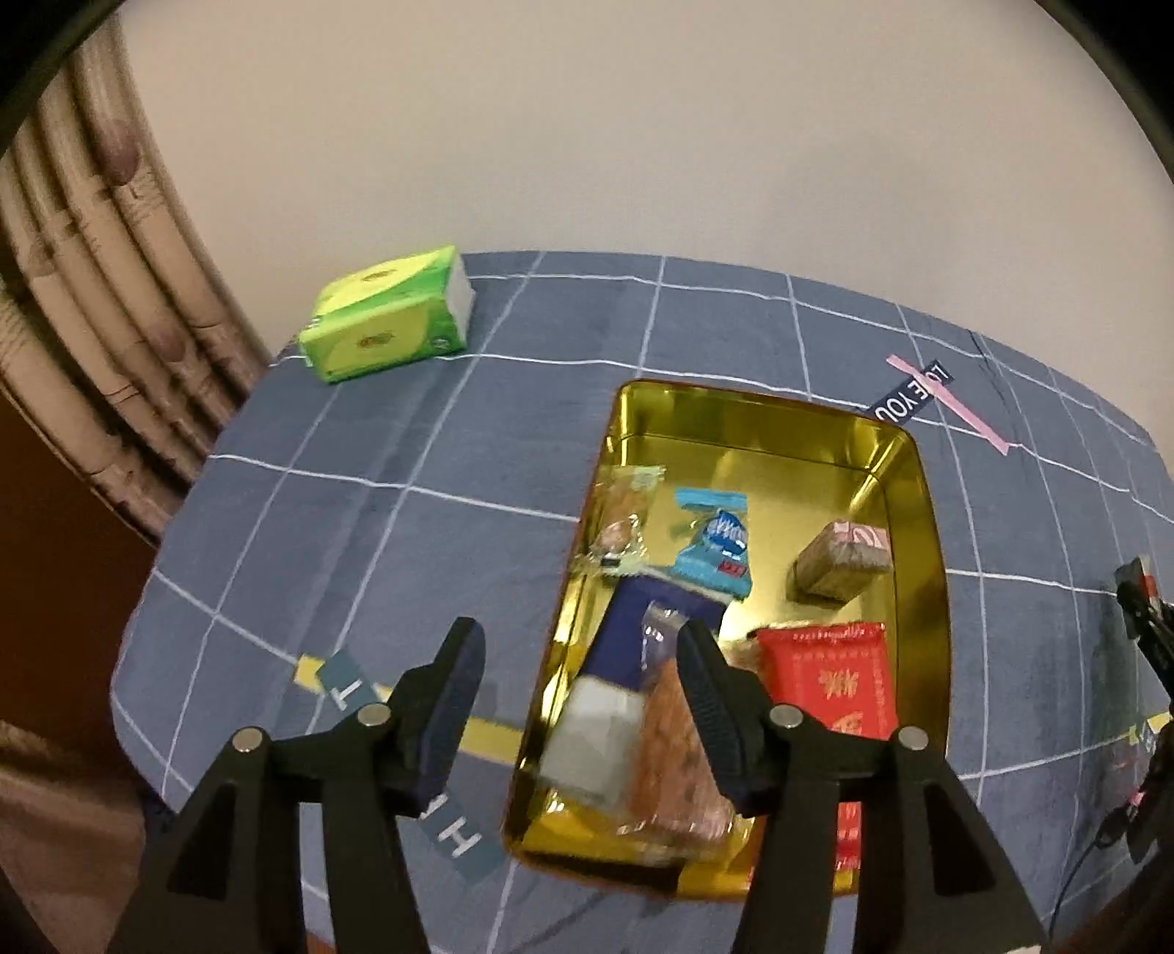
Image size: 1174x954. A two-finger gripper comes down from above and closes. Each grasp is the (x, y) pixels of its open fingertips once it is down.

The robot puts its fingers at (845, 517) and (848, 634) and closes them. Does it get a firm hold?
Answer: Yes

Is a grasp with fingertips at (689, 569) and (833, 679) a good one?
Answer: No

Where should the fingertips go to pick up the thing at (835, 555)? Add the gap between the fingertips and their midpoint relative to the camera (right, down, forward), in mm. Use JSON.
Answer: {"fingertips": [[769, 521], [897, 622]], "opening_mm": 87, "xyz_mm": [127, 32, 196]}

